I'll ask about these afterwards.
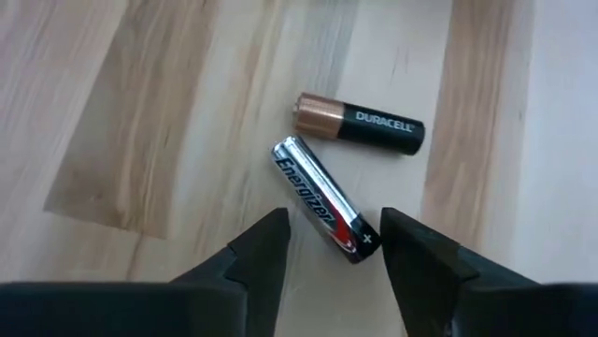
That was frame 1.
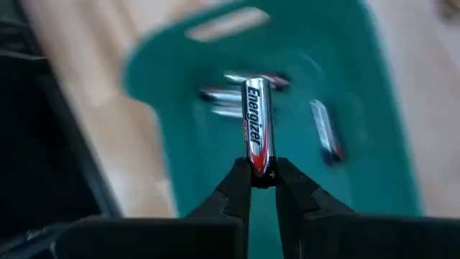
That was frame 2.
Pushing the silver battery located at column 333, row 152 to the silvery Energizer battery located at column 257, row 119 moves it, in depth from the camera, closer
